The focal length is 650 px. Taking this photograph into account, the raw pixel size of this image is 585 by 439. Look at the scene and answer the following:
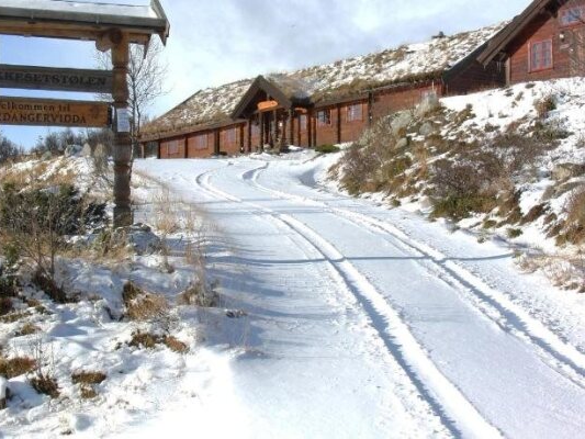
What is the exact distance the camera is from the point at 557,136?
15736 millimetres

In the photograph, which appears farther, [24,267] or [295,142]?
[295,142]

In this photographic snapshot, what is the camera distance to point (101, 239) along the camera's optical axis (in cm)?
829

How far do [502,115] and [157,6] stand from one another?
12.7 m

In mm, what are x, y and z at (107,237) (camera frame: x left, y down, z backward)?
(2379, 232, -8361)

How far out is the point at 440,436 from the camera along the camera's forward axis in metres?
4.30

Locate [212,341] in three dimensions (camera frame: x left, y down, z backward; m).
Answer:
(0.73, 1.12, -5.95)

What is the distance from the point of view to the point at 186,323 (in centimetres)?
623

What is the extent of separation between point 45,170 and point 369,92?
16.1 meters

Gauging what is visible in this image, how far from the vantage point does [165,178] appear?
2221 centimetres

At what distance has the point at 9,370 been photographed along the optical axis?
18.6 ft

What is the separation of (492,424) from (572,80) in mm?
17378

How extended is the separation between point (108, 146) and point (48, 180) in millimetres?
5446

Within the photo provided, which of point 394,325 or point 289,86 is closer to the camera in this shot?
point 394,325

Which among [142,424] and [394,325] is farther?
[394,325]

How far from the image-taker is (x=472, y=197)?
1348cm

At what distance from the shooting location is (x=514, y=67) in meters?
26.1

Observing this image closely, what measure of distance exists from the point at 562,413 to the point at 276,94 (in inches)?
1263

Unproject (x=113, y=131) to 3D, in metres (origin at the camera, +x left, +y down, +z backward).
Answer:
(2.43, -1.20, -8.85)

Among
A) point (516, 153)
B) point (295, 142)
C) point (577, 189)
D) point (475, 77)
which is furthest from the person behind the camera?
point (295, 142)

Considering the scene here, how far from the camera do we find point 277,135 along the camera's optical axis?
38.1 metres

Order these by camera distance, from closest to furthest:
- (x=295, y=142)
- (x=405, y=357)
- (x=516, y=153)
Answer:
(x=405, y=357) < (x=516, y=153) < (x=295, y=142)

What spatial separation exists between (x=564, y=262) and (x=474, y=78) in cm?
2260
